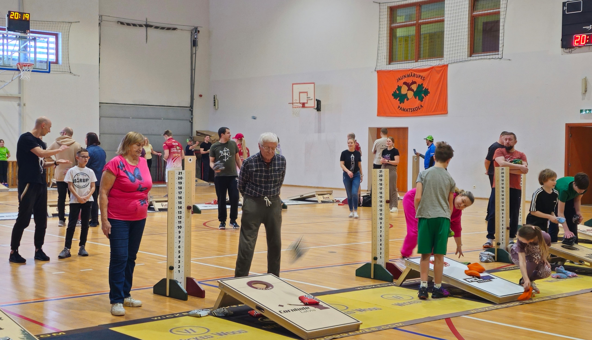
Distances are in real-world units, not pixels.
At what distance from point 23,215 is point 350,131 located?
1453 cm

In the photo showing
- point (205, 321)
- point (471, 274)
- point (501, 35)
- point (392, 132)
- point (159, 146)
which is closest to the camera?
point (205, 321)

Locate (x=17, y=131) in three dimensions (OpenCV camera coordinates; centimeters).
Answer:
(-969, -135, 2053)

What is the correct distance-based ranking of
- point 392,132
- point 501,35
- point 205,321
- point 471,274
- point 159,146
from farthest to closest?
point 159,146
point 392,132
point 501,35
point 471,274
point 205,321

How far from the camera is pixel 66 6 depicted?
69.9 ft

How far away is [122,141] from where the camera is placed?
16.6 ft

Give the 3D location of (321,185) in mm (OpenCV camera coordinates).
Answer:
(924, 587, 21719)

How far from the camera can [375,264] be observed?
660 cm

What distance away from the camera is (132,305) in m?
5.23

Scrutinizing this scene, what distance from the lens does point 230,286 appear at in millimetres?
4836

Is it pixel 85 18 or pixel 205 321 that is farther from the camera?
pixel 85 18

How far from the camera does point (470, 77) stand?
17469 millimetres

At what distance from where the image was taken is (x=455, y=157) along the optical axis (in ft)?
58.8

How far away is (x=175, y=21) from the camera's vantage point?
24.5 m

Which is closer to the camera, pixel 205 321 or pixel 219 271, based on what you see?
pixel 205 321

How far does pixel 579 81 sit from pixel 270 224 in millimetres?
12931

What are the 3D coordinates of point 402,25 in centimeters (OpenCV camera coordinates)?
(347, -469, 1916)

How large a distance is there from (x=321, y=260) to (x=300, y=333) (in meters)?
3.52

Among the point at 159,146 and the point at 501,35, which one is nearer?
the point at 501,35

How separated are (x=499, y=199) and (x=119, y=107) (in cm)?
1854

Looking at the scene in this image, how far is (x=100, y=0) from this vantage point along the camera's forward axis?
22828 millimetres

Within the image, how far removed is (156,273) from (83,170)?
86.1 inches

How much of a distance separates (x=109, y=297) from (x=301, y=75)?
17732mm
